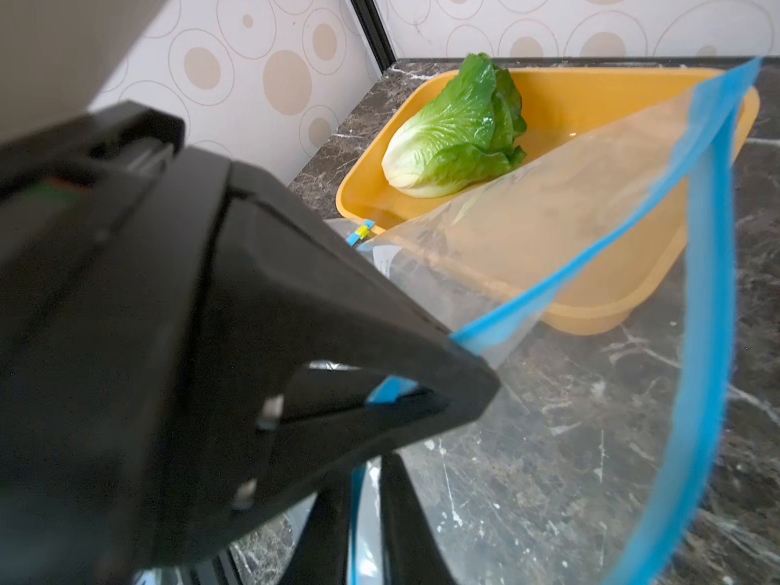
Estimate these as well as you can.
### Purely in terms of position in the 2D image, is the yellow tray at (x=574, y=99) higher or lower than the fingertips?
In the 2D image, the yellow tray at (x=574, y=99) appears higher than the fingertips.

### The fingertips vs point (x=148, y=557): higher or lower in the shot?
The fingertips are higher in the shot.

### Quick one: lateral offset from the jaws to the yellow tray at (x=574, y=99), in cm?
Around 22.9cm right.

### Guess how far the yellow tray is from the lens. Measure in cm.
Its depth is about 37.2cm.

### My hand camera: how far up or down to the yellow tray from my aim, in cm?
9.0cm up relative to the gripper axis.

